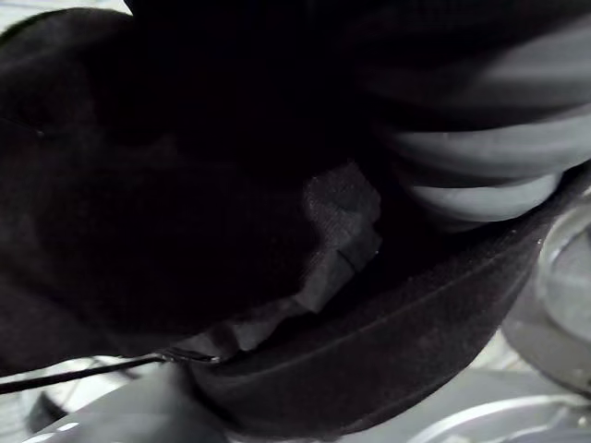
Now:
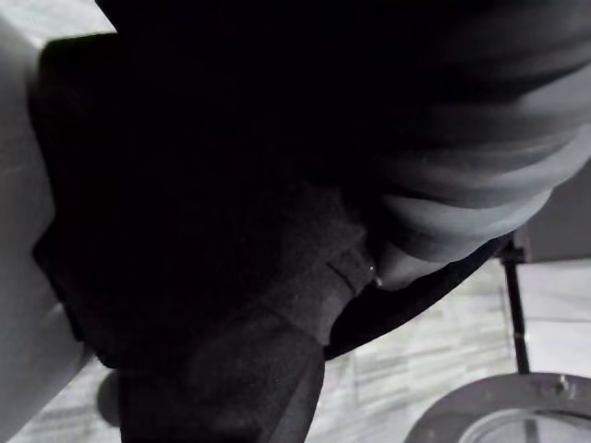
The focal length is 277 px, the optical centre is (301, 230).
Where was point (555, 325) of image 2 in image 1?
out of view
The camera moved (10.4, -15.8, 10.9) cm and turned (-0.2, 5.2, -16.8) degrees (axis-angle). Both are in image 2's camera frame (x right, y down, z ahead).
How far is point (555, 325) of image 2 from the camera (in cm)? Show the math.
Match in image 1: out of view, so can't triangulate
Depth by eye ≈ 115.6 cm
